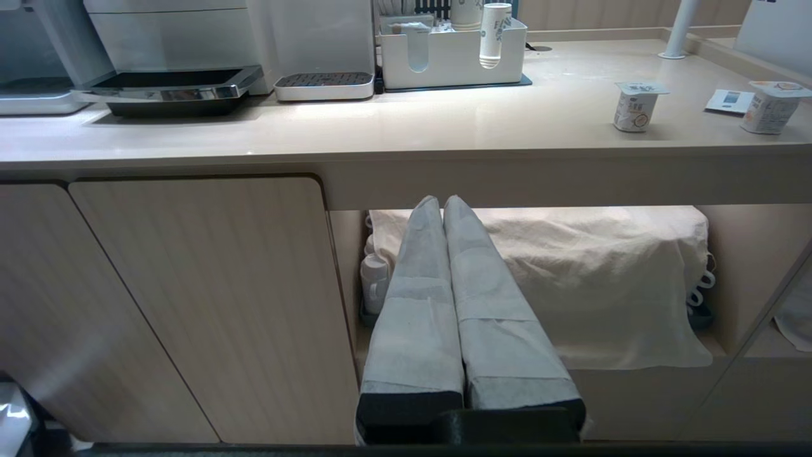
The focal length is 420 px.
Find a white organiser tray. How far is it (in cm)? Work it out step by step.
Position in the image: (455, 68)
Edge pixels: (453, 32), (457, 85)
Size in pixels = sqrt((457 - 453)^2 + (85 - 32)^2) = 53 px
Actual size ≈ 9.6 cm
Depth = focal length * actual size / size in pixels = 420 * 9.6 / 53 = 76.1 cm
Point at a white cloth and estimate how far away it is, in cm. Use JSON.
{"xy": [604, 262], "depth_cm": 86.5}
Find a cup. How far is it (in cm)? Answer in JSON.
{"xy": [491, 21], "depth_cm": 76.8}
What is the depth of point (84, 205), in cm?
66.4
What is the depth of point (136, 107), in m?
0.742
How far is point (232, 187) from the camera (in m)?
0.630
